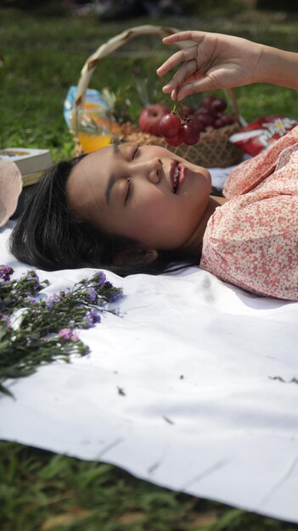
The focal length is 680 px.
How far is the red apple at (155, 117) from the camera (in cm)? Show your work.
Endpoints: (158, 103), (147, 134)
Actual size: about 20.8 cm
Size in pixels = sqrt((158 - 147)^2 + (134 - 103)^2) = 33 px
Distance from the camera = focal length * actual size / size in pixels = 680 * 20.8 / 33 = 428.6 cm
